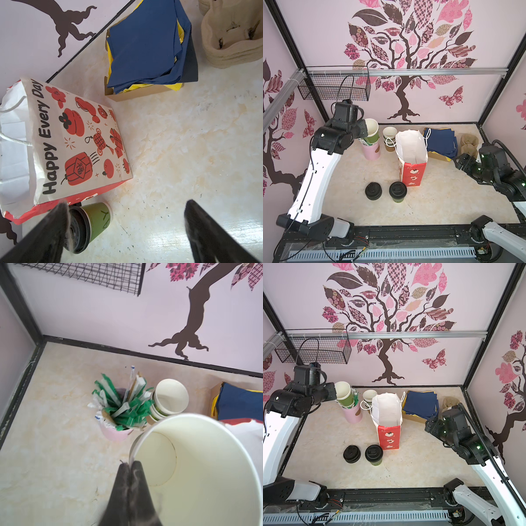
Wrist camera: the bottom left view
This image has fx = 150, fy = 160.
is the surface at column 251, row 495 more distant from the lens than the surface at column 168, row 350
1) Yes
2) No

2)

is the surface at column 225, row 455 more distant from the lens than the surface at column 73, row 510
1) No
2) Yes

1)

is the surface at column 164, row 280 more distant from the lens than the surface at column 23, row 353
1) Yes
2) No

2)

How far is the surface at column 72, row 397 from where the picture was taken?
1) 1054 millimetres
2) 505 millimetres
3) 242 millimetres

2)

